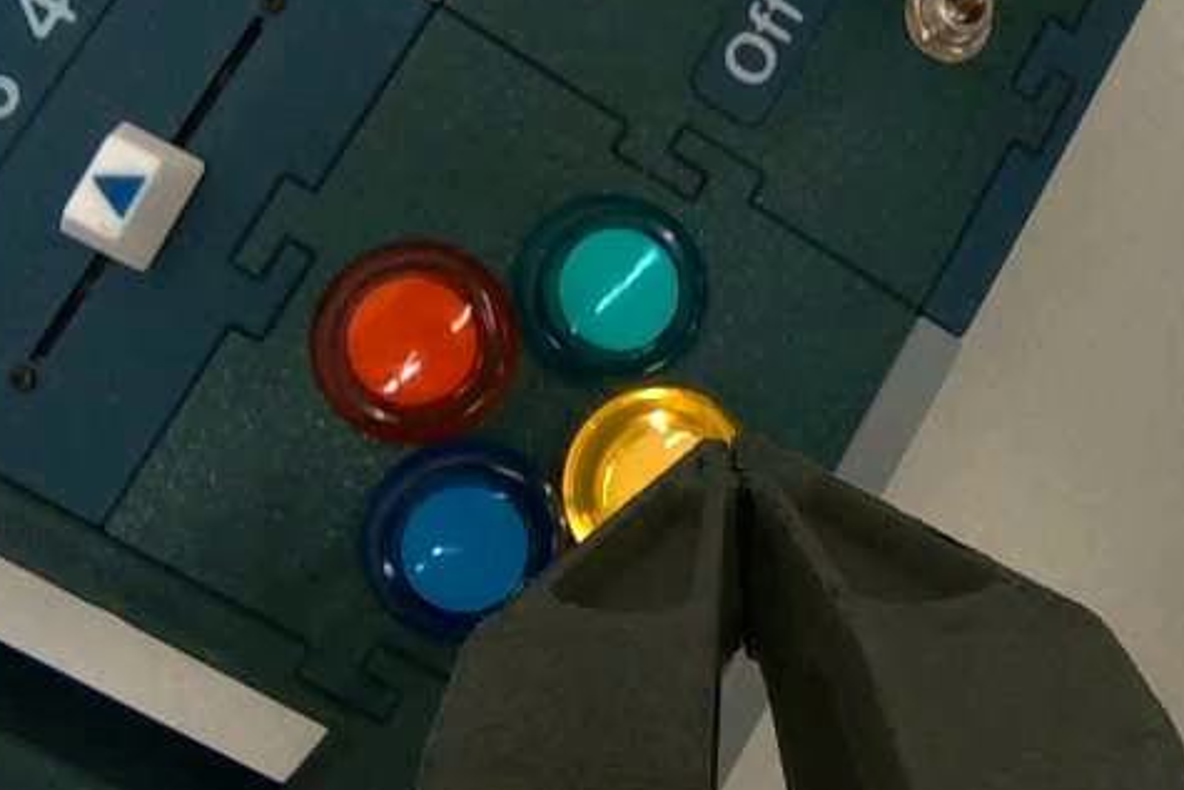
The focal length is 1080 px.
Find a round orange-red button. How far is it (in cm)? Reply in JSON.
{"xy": [410, 340], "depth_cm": 16.9}
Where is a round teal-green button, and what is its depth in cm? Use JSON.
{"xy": [611, 290], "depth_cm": 17.5}
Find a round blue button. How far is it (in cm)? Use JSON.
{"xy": [462, 542], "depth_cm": 16.9}
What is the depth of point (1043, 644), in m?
0.080
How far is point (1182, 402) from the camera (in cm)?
30.2
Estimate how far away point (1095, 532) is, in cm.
29.6
